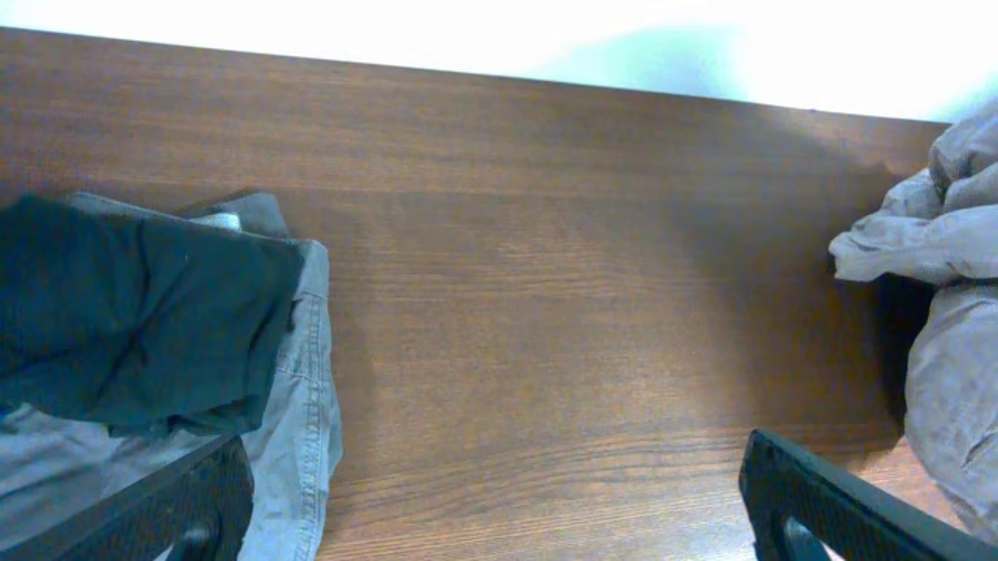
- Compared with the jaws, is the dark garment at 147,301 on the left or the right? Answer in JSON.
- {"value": "left"}
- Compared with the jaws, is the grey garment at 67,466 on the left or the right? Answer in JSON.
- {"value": "left"}
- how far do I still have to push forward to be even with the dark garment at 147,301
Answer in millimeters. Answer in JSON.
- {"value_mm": 189}
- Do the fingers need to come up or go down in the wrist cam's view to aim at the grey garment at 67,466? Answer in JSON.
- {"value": "down"}
